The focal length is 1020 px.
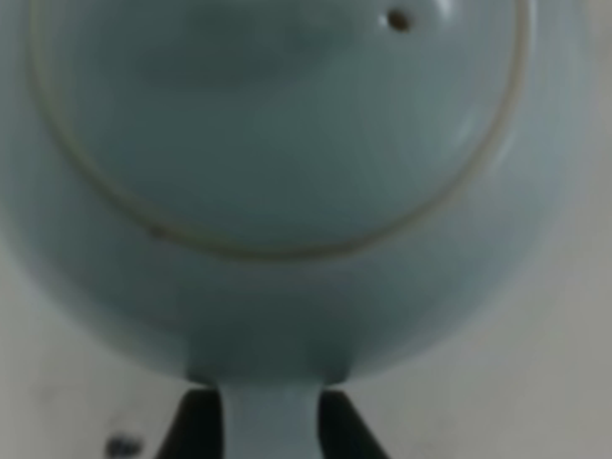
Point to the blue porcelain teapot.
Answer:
(270, 66)

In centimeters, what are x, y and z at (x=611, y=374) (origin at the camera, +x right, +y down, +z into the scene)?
(7.8, 3.7, 27.3)

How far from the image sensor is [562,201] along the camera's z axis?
0.26m

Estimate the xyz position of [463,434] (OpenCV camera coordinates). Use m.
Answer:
(0.041, 0.054, 0.277)

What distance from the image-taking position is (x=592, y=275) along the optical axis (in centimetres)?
27.8

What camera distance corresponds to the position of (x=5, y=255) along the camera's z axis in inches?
12.16

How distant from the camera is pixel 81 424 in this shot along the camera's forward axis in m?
0.29

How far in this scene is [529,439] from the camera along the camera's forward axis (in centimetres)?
27.4

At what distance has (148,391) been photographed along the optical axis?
11.57 inches

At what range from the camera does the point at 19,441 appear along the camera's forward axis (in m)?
0.30

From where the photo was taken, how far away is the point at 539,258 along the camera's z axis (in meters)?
0.28
